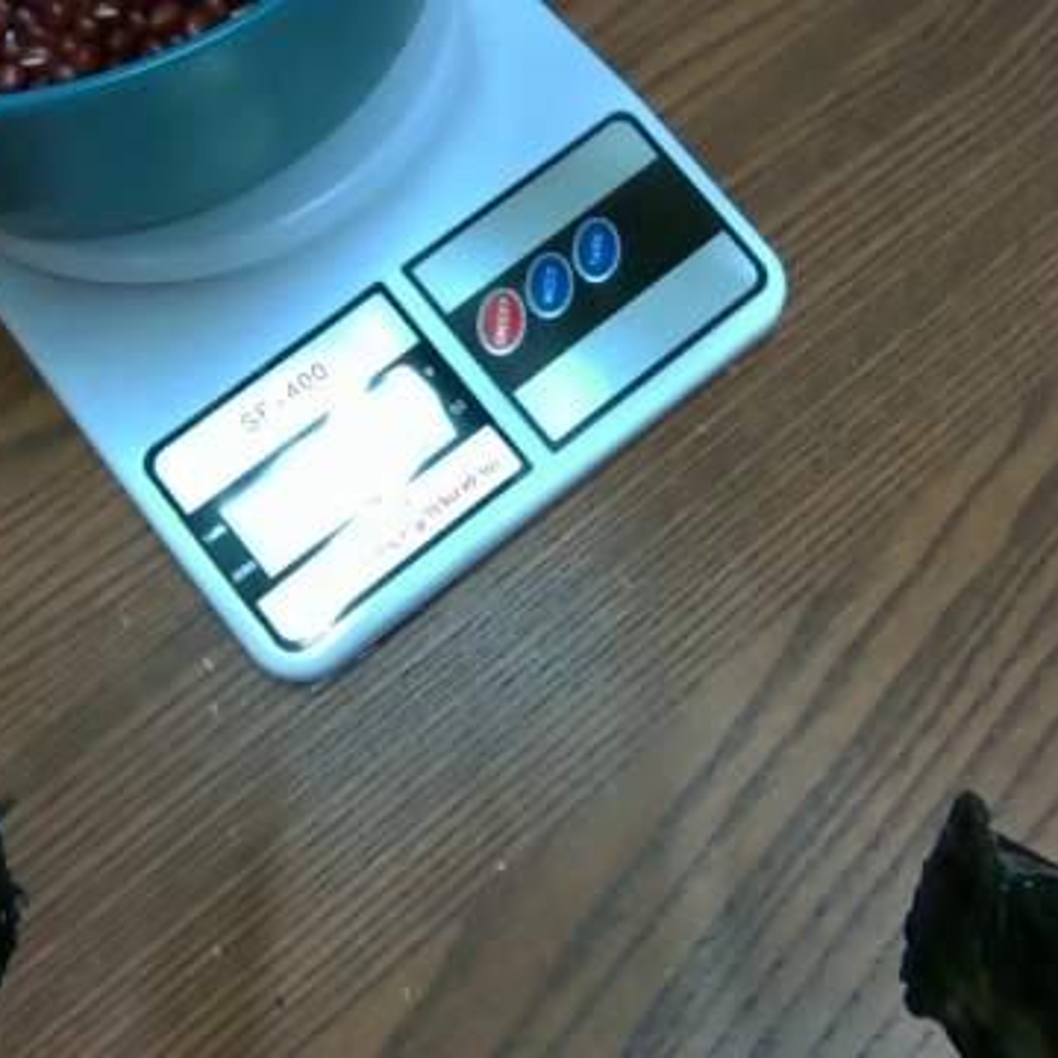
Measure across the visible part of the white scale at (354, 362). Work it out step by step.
Actual span ~ 15.0 cm
Edge pixels: (103, 459), (613, 77)
Span in pixels = sqrt((613 - 103)**2 + (459 - 77)**2) = 637 px
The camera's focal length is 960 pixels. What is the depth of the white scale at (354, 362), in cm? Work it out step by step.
Distance from the camera = focal length * actual span / span in pixels = 960 * 15.0 / 637 = 22.6 cm
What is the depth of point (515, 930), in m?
0.202
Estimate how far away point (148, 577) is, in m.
0.224
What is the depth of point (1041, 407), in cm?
22.9
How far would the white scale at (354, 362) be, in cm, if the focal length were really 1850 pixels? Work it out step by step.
Distance from the camera = focal length * actual span / span in pixels = 1850 * 15.0 / 637 = 43.6 cm
